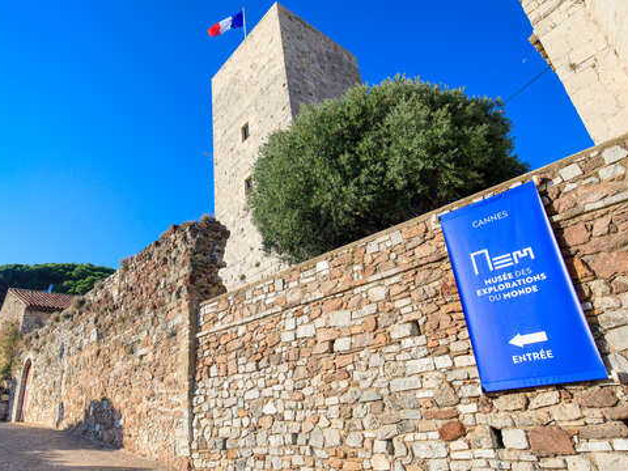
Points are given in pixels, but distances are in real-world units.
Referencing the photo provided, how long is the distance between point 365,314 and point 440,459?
5.63 ft

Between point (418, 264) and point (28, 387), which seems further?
point (28, 387)

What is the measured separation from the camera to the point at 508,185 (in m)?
4.88

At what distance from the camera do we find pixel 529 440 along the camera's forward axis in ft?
13.2

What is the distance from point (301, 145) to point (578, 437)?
28.2ft

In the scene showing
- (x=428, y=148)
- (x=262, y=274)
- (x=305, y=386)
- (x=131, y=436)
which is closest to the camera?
(x=305, y=386)

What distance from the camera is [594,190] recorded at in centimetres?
437

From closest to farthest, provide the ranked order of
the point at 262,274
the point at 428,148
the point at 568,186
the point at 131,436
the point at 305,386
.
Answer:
the point at 568,186, the point at 305,386, the point at 131,436, the point at 428,148, the point at 262,274

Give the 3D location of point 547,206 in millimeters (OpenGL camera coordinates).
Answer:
(2375, 302, -4590)

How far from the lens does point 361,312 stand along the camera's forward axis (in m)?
5.42

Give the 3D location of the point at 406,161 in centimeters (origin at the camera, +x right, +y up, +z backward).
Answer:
(196, 159, -939)

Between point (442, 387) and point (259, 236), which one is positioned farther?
point (259, 236)

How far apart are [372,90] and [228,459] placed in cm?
901

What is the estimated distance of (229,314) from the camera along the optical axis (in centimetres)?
697

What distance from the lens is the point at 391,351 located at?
5.03 m

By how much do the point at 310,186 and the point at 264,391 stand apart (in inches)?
224

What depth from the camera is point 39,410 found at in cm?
1246

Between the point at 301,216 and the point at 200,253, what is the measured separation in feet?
11.3

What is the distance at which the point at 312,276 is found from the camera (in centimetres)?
608

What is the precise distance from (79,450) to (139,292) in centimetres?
314

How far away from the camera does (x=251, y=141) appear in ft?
53.3

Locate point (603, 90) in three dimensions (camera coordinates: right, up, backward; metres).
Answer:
(5.42, 2.72, -8.53)
